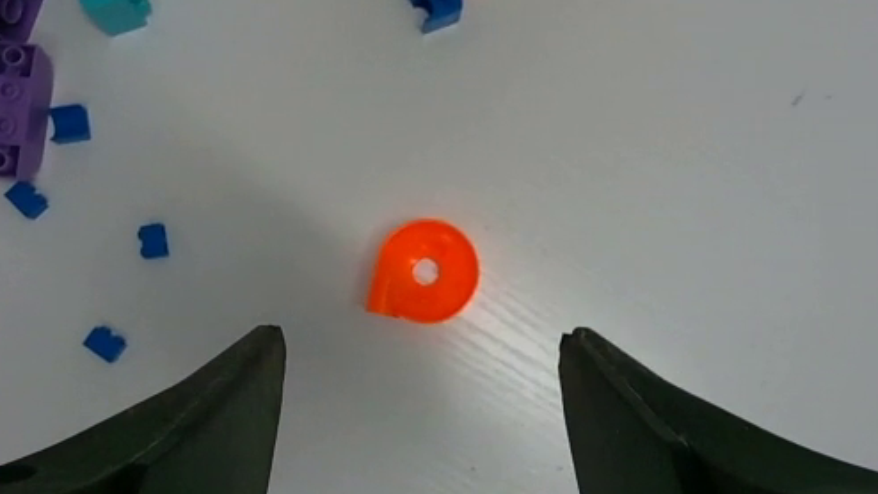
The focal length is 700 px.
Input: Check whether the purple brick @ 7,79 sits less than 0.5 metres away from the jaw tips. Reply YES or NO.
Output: YES
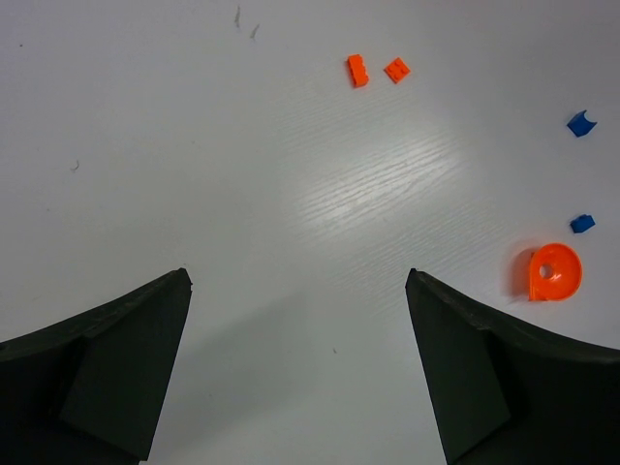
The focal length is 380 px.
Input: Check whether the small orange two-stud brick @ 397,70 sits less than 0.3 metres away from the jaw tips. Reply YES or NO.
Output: YES
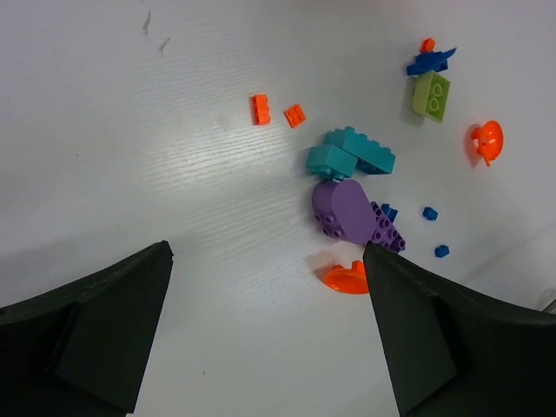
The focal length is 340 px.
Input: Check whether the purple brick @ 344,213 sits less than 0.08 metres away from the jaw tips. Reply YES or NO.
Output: NO
